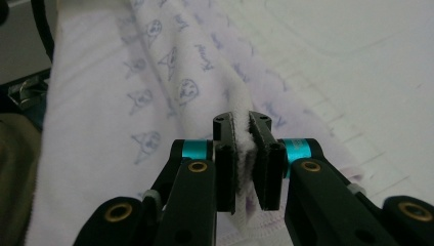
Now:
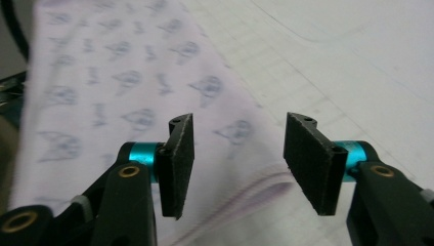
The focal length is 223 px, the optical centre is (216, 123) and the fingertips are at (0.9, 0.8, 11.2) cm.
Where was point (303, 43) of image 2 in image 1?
[319, 56]
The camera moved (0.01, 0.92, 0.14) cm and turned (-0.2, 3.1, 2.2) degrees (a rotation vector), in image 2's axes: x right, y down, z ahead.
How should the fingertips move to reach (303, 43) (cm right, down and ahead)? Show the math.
Same point in image 1: (319, 56)
Lens distortion: small
Without the rotation = (319, 56) rotated by (0.2, -3.1, -2.2) degrees = (302, 53)
Parallax in y = 53 − 43 = 10 px
Pixels from centre = 53 − 123 = -70 px
Depth = (focal length × move down − pixels from centre × move ahead) ÷ parallax = (223 × 0.92 − (-70) × 0.14) ÷ 10 = (205.16 − (-9.8)) ÷ 10 = 214.96 ÷ 10 = 21.5 cm
Right of the camera = (x − centre x) × depth ÷ focal length = (303 − 216) × 21.5 ÷ 223 = 8.4 cm
Down from the camera = (y − centre y) × depth ÷ focal length = (43 − 123) × 21.5 ÷ 223 = -7.7 cm
Offset = (right, down, depth) − fingertips = (8.4, -7.7, 21.5) − (0.9, 0.8, 11.2) = (7.5, -8.5, 10.3) cm
Between the fingers? no
